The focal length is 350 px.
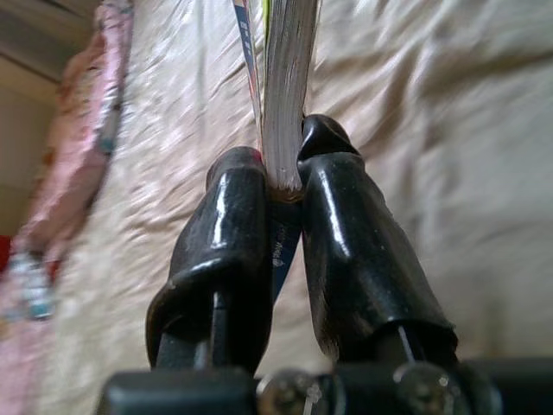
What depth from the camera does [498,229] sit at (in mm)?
213

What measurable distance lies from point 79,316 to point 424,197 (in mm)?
693

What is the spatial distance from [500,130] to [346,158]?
213 millimetres

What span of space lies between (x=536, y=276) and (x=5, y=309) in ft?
3.527

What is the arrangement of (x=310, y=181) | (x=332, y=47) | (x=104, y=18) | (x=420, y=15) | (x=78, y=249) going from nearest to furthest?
(x=310, y=181) → (x=420, y=15) → (x=332, y=47) → (x=78, y=249) → (x=104, y=18)

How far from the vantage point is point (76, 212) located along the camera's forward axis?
0.829m

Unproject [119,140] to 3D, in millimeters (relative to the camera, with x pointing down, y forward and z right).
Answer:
(-158, 849, -381)

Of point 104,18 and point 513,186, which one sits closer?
point 513,186

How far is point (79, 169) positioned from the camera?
2.637 feet

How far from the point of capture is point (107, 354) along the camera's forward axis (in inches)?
21.29

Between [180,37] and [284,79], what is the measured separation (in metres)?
0.795

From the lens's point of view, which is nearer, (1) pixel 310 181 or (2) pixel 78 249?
(1) pixel 310 181

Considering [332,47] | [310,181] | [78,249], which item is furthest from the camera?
[78,249]

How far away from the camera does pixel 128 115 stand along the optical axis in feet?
2.814

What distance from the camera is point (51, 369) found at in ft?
2.261

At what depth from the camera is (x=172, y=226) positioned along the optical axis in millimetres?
525

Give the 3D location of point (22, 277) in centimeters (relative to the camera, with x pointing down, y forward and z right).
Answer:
(17.2, 81.3, -59.6)

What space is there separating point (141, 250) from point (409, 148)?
0.463 meters

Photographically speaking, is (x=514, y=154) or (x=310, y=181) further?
(x=514, y=154)

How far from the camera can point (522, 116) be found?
22.3cm

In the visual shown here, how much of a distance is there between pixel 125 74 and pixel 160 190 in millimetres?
522

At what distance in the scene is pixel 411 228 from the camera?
25.2 centimetres

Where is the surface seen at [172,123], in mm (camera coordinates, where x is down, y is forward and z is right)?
(-155, 653, -192)
